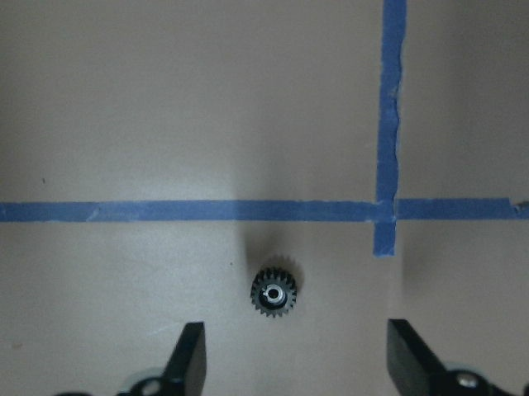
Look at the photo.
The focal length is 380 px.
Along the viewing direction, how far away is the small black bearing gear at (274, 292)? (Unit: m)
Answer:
0.181 m
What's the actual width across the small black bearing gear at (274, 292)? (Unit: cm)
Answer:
2.1 cm
